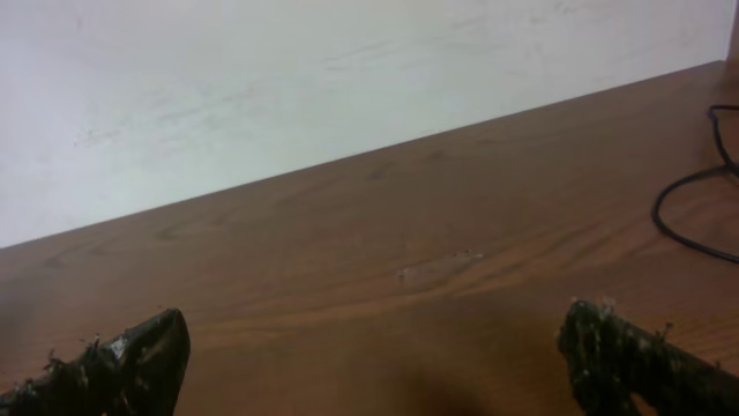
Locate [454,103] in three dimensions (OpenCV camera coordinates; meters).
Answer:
(0.138, -0.161, 0.584)

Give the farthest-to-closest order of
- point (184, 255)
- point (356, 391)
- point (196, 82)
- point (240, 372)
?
1. point (196, 82)
2. point (184, 255)
3. point (240, 372)
4. point (356, 391)

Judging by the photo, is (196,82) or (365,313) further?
(196,82)

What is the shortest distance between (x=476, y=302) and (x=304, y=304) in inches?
6.21

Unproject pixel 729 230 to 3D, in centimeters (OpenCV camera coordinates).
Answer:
(29.4, 1.9, 30.1)

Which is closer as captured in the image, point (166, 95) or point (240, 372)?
point (240, 372)

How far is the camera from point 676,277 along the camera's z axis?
27.8cm

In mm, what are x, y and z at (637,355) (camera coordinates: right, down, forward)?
(50, 28, 69)

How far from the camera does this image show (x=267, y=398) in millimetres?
282

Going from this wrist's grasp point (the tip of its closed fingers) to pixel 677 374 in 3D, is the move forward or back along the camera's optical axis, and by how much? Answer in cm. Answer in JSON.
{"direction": "back", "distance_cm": 3.4}

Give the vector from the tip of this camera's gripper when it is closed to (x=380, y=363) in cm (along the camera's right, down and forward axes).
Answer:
(1.1, 8.3, 18.7)

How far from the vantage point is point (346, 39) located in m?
0.531

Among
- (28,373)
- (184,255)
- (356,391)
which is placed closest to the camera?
(356,391)

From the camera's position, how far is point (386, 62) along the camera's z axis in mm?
549

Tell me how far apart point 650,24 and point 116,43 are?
0.763m

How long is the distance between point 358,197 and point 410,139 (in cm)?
16.7

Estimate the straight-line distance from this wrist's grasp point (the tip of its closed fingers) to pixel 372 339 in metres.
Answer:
0.219

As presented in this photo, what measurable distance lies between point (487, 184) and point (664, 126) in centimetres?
23.1

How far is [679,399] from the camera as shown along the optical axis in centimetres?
6.0

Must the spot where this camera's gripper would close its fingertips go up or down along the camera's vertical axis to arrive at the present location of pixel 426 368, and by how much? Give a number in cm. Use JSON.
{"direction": "down", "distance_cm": 8.2}

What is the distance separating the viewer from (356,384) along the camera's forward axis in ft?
0.893

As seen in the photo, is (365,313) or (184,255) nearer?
(365,313)

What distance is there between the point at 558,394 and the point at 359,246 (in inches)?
9.10

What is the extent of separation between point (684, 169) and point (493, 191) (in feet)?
0.613

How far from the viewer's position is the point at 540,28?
533 mm

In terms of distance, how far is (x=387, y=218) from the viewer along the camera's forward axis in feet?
1.443

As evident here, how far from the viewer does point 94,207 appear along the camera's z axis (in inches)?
25.78
